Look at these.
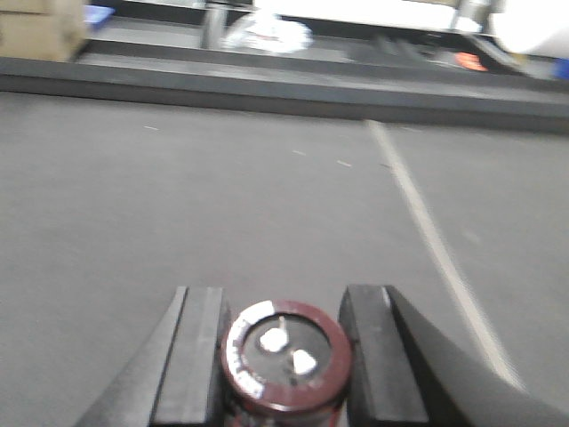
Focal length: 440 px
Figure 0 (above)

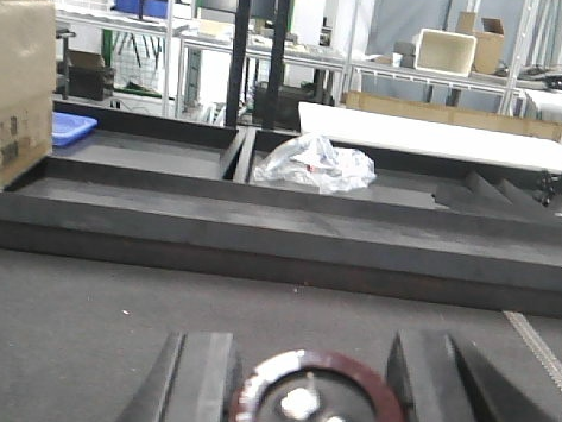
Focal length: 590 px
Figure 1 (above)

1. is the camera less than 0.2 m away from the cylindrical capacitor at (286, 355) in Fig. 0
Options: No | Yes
Yes
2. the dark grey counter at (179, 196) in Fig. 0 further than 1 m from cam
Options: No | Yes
No
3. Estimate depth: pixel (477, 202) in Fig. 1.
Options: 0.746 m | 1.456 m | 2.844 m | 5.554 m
1.456 m
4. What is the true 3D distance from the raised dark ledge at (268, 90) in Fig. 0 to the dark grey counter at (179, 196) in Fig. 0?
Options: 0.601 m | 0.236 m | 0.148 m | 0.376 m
0.376 m
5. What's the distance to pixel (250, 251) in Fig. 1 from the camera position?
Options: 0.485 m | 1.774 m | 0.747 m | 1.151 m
0.747 m
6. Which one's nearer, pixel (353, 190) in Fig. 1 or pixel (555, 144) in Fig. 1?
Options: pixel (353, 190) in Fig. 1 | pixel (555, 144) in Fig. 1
pixel (353, 190) in Fig. 1
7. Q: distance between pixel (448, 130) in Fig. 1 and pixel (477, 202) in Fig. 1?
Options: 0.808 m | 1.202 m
0.808 m
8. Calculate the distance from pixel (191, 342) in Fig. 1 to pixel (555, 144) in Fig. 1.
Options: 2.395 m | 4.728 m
2.395 m
